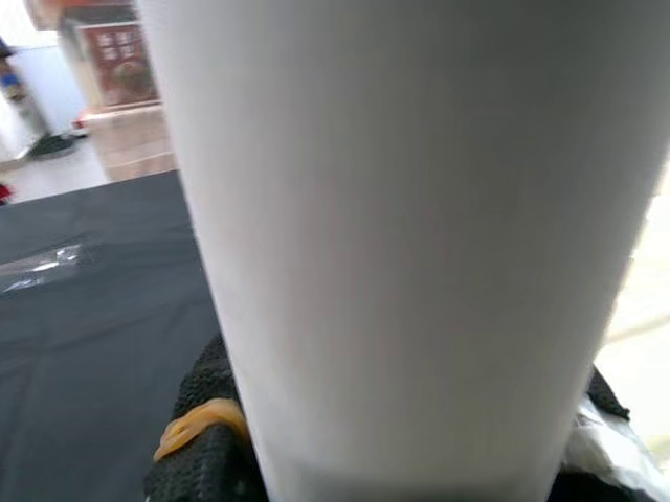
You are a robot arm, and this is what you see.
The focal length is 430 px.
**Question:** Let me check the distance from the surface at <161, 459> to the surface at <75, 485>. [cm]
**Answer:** 20.2 cm

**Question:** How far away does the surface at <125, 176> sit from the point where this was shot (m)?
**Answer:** 0.865 m

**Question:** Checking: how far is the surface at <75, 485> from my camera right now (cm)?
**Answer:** 20.7 cm

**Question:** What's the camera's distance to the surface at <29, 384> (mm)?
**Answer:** 266 mm

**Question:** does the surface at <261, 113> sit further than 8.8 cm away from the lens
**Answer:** nope

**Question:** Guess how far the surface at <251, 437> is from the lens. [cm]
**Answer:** 6.5 cm

